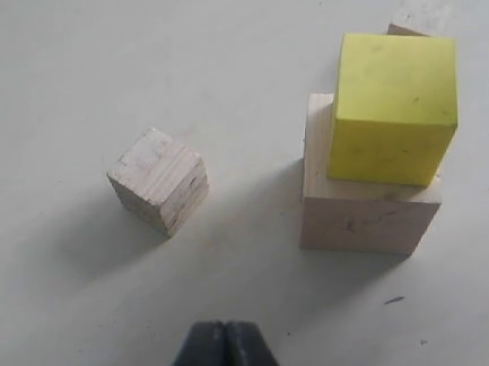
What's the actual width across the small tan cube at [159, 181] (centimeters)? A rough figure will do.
7 centimeters
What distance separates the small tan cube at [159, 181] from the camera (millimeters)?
384 millimeters
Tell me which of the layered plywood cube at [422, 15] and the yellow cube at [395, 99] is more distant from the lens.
The layered plywood cube
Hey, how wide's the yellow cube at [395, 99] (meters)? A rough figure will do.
0.06 meters
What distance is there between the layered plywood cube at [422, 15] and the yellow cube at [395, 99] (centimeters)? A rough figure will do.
20 centimeters
